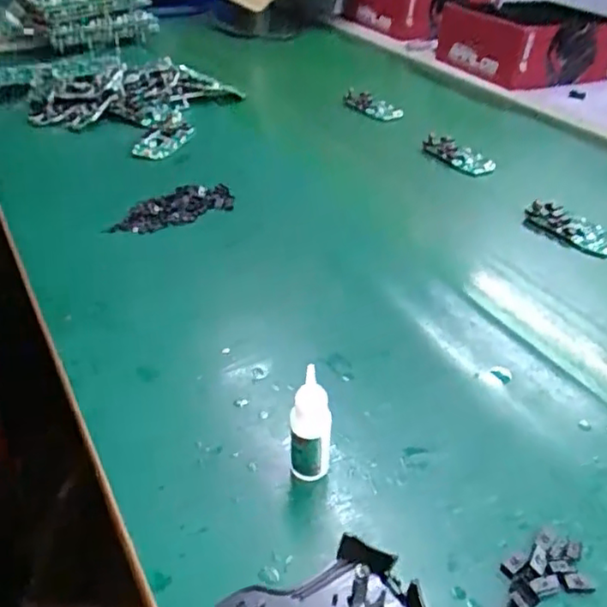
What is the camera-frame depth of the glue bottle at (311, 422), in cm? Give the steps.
Edges: (310, 363), (310, 481)
Physical size parallel to the image plane ≈ 6.3 cm
Size in pixels = 481 - 363 = 118 px
Focal length ≈ 630 px
Depth = focal length · physical size / size in pixels = 630 · 6.3 / 118 = 33.6 cm
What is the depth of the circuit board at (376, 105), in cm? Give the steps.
Edges: (346, 93), (399, 119)
Physical size parallel to the image plane ≈ 8.2 cm
Size in pixels = √((399 - 346)² + (119 - 93)²) = 59 px
Depth = focal length · physical size / size in pixels = 630 · 8.2 / 59 = 87.6 cm
